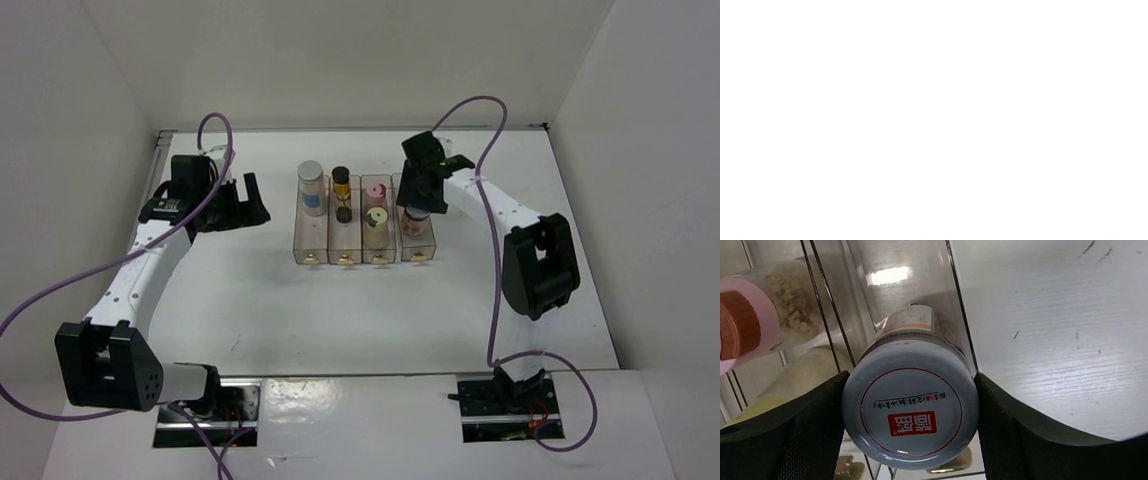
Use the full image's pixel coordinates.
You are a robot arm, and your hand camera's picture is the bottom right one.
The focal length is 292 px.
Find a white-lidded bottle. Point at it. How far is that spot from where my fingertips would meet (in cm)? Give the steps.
Where the fingertips would meet: at (911, 378), depth ~ 14.9 cm
White-lidded bottle: at (911, 413), depth ~ 12.5 cm
Ahead = object depth - fingertip depth = 12.5 - 14.9 = -2.4 cm
Right of the fingertips ~ 0.1 cm
Down from the fingertips ~ 1.2 cm
Straight-line distance = sqrt(ahead**2 + right**2 + down**2) = sqrt((-2.4)**2 + 0.1**2 + 1.2**2) = 2.7 cm
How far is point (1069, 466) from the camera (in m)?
0.050
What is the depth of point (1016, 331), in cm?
23.1
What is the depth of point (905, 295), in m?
0.231
